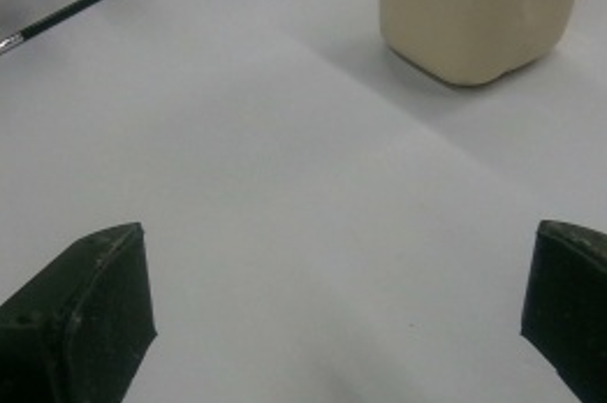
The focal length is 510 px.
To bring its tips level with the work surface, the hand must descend 7 centimetres.
